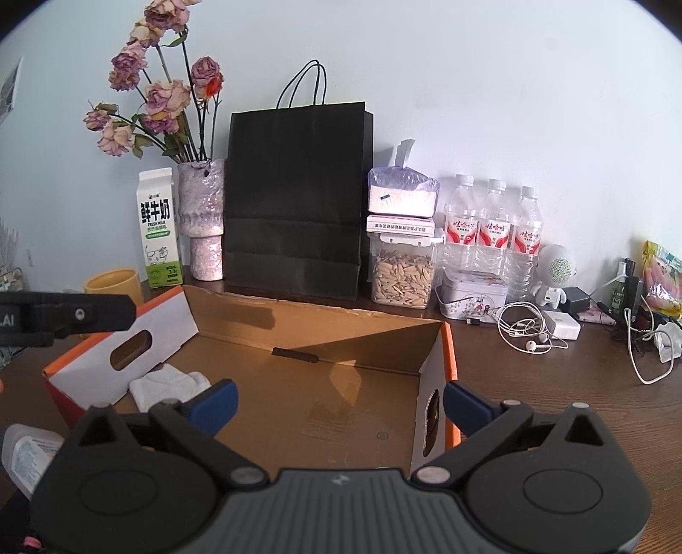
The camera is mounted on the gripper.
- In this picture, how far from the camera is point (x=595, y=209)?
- About 45.4 cm
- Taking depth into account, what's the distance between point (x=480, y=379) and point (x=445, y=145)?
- About 40.3 cm
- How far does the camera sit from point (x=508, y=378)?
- About 33.3 cm
